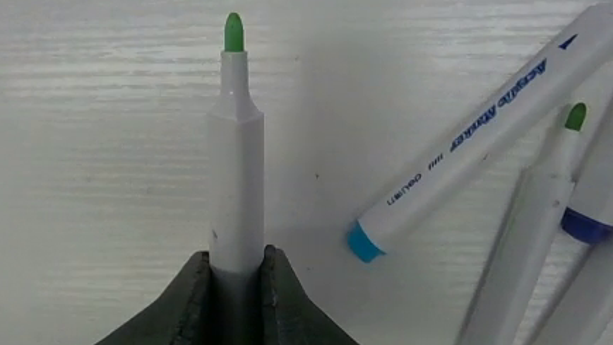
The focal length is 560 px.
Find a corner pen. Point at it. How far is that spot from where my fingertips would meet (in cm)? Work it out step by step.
Where the fingertips would meet: pixel (240, 264), depth ≈ 14.9 cm
Corner pen: pixel (598, 33), depth ≈ 14.5 cm
Forward = object depth - fingertip depth = 14.5 - 14.9 = -0.4 cm
Right of the fingertips ≈ 9.4 cm
Down from the fingertips ≈ -6.1 cm
Straight-line distance = √(forward² + right² + down²) = √((-0.4)² + 9.4² + (-6.1)²) = 11.2 cm
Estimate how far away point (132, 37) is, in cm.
17.0
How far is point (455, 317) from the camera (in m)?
0.168
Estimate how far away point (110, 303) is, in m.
0.188
